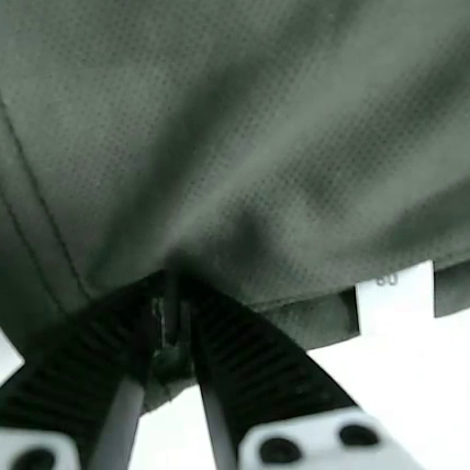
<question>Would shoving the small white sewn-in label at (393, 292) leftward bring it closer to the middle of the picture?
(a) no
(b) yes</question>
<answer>b</answer>
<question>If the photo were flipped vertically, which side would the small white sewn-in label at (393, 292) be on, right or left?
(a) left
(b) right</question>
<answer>b</answer>
